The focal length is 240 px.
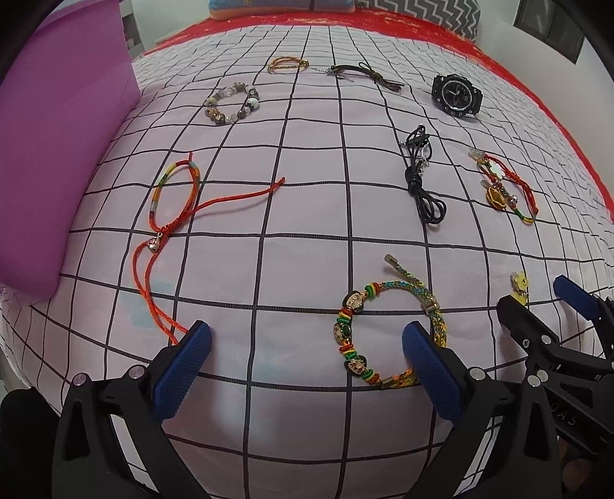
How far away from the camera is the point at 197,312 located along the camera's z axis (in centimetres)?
10.9

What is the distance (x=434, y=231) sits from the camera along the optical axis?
0.129 metres

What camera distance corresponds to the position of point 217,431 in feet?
0.276

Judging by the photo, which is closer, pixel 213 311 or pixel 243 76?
pixel 213 311

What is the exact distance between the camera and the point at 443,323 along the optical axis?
10.4 cm

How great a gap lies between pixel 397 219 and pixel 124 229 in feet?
0.592

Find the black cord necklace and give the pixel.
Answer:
(414, 179)

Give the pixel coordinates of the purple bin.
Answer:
(65, 134)

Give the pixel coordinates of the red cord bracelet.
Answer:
(169, 215)

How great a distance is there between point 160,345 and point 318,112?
0.692 feet

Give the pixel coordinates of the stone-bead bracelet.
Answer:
(232, 104)

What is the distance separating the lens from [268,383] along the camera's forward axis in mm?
96

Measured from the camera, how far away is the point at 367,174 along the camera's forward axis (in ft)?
0.482

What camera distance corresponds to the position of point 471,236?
0.129 meters

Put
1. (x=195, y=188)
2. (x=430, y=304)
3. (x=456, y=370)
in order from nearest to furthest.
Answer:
(x=456, y=370)
(x=430, y=304)
(x=195, y=188)

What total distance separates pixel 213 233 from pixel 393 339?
11.3cm

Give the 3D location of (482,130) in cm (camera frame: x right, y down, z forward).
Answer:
(20.9, -15.0, 19.2)

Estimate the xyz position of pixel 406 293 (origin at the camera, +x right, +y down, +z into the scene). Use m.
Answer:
(0.052, 0.019, 0.113)

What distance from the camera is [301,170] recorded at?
0.148m

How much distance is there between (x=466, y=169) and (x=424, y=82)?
203 mm

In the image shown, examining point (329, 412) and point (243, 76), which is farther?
point (243, 76)
